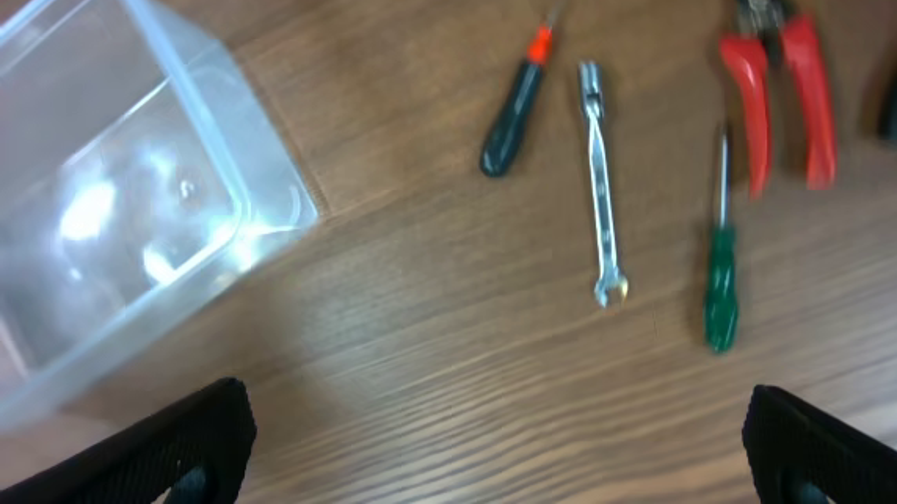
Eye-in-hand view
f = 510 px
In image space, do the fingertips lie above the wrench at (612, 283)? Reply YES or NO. NO.
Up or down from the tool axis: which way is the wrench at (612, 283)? down
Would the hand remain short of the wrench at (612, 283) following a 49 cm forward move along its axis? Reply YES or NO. NO.
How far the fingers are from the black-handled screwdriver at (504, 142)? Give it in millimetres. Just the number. 237
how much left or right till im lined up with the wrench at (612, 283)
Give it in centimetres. right by 7.1
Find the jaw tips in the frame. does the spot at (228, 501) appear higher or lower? Lower.
